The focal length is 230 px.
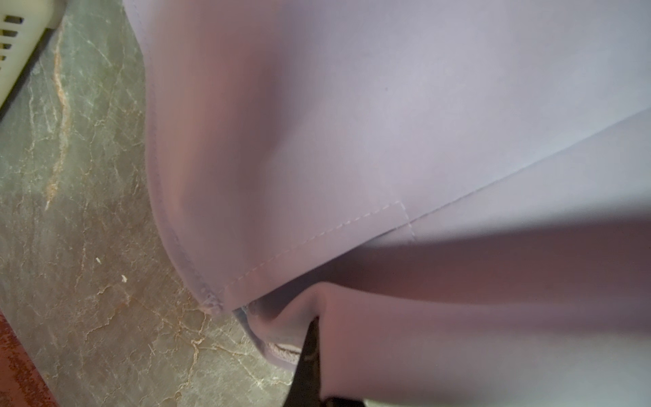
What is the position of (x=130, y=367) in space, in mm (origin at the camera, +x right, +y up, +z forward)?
(-167, -134, 198)

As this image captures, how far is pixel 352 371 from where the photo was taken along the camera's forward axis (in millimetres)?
65

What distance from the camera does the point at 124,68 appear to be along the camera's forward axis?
0.130 meters

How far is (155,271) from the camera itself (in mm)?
159

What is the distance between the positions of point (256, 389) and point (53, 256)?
0.215 m

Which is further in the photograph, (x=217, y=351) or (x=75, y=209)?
(x=75, y=209)

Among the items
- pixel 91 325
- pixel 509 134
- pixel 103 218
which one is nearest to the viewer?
pixel 509 134

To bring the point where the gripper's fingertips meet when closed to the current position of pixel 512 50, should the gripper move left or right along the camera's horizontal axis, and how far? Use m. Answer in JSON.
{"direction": "right", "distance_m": 0.046}

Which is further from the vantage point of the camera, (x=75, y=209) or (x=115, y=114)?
(x=75, y=209)

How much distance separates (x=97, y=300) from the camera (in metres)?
0.193

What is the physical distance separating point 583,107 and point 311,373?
0.094m

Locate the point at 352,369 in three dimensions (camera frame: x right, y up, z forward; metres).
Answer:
(0.008, -0.045, 0.066)

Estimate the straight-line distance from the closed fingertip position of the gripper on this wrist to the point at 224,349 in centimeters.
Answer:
9.4

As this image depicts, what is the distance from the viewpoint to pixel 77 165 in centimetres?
16.4

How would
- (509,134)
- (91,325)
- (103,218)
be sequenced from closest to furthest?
1. (509,134)
2. (103,218)
3. (91,325)

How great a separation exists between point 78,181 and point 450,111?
0.785 feet

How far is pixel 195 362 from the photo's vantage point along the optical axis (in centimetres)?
16.4

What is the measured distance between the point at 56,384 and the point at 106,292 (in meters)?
0.198

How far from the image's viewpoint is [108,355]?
0.676 ft

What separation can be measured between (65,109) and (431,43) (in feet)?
0.742

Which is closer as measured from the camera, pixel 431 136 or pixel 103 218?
pixel 431 136

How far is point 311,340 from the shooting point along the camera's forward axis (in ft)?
0.264

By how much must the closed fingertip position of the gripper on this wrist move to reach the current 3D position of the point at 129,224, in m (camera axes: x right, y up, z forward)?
(-0.134, 0.036, 0.063)

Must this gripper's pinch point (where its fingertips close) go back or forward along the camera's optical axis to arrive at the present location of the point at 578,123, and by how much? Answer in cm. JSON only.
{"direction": "back", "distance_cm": 4.2}

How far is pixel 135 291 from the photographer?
0.172 metres

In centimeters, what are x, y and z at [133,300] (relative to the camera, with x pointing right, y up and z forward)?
(-14.6, -7.1, 17.5)

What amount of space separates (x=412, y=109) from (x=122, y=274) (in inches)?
8.70
